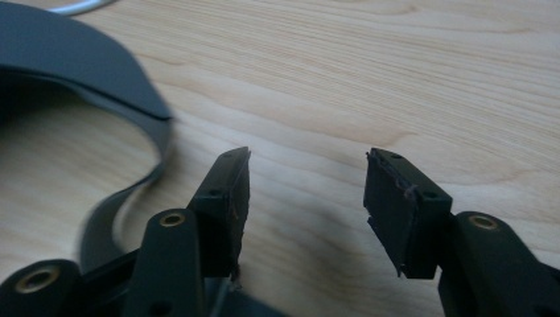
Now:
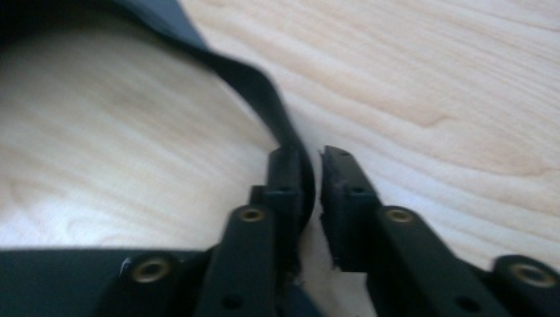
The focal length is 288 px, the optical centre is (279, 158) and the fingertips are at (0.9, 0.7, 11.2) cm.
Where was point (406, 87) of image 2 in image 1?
[361, 111]
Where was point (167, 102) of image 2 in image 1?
[129, 159]
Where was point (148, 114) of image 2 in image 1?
[113, 173]
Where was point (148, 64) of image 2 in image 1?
[115, 127]
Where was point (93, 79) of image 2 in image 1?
[64, 149]
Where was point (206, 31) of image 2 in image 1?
[165, 89]
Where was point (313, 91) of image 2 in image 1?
[268, 129]
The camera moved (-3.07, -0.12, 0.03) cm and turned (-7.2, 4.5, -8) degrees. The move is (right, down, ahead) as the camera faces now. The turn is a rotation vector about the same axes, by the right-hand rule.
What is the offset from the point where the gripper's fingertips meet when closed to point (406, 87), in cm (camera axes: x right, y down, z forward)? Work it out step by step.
Match in image 1: (361, 111)
Lens distortion: small
With the camera's turn undone = (361, 111) rotated by (7.2, -4.5, 8) degrees = (347, 85)
Disparity in x = 347 - 406 = -59 px
Pixels from centre = 347 - 279 = 68 px
Depth = (focal length * move right - pixels from centre * move ahead) / disparity = (288 * (-3.07) - 68 * 0.03) / (-59) = (-884.16 - 2.04) / (-59) = -886.2 / (-59) = 15.0 cm
Right of the camera = (x - centre x) * depth / focal length = (406 - 279) * 15.0 / 288 = 6.6 cm
Down from the camera = (y - centre y) * depth / focal length = (87 - 158) * 15.0 / 288 = -3.7 cm
Offset = (right, down, depth) - fingertips = (6.6, -3.7, 15.0) - (0.9, 0.7, 11.2) = (5.7, -4.4, 3.8) cm
Between the fingers? no
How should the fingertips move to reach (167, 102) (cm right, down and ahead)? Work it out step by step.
Match in image 1: (129, 159)
Lens distortion: small
With the camera's turn undone = (129, 159) rotated by (7.2, -4.5, 8) degrees = (101, 98)
Disparity in x = 101 - 167 = -66 px
Pixels from centre = 101 - 279 = -178 px
Depth = (focal length * move right - pixels from centre * move ahead) / disparity = (288 * (-3.07) - (-178) * 0.03) / (-66) = (-884.16 - (-5.34)) / (-66) = -878.82 / (-66) = 13.3 cm
Right of the camera = (x - centre x) * depth / focal length = (167 - 279) * 13.3 / 288 = -5.2 cm
Down from the camera = (y - centre y) * depth / focal length = (102 - 158) * 13.3 / 288 = -2.6 cm
Offset = (right, down, depth) - fingertips = (-5.2, -2.6, 13.3) - (0.9, 0.7, 11.2) = (-6.1, -3.3, 2.1) cm
Between the fingers? no
